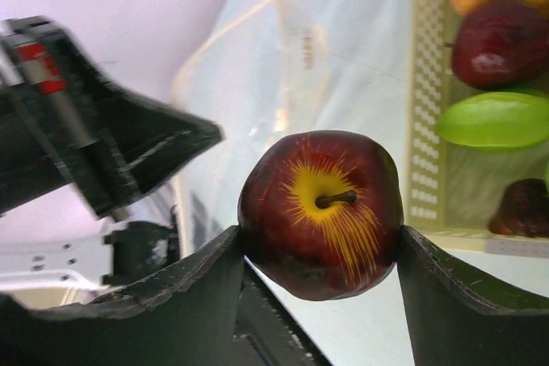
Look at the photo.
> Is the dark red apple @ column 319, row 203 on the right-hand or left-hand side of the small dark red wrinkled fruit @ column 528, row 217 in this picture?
Left
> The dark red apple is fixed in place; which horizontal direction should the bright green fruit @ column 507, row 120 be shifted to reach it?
Left
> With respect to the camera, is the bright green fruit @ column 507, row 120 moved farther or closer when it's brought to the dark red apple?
Closer
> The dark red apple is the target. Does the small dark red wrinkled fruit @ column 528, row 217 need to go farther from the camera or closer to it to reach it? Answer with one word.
Closer
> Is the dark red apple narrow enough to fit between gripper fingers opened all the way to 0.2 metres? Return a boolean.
True
